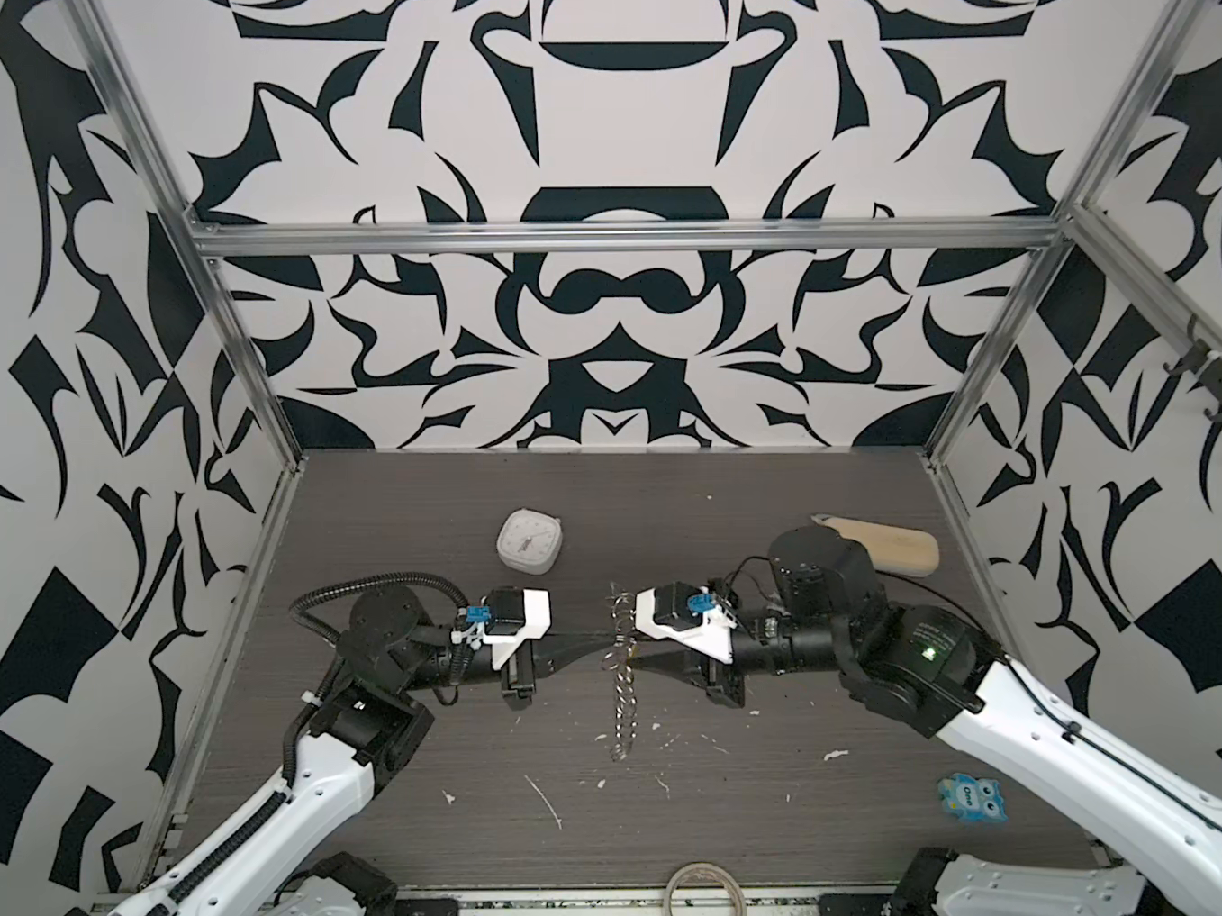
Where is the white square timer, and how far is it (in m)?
(529, 540), 1.068 m
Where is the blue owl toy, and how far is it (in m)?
(982, 802), 0.833 m
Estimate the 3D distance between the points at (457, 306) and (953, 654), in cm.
85.0
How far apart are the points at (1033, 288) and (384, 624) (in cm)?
102.6
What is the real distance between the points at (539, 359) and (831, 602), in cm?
74.8
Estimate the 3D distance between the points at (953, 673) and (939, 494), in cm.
84.7
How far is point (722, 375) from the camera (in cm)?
115.1
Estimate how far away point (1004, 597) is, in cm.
109.9
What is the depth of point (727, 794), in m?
0.860
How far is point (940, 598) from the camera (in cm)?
52.5
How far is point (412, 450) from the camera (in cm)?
125.9
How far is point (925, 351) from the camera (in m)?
1.123
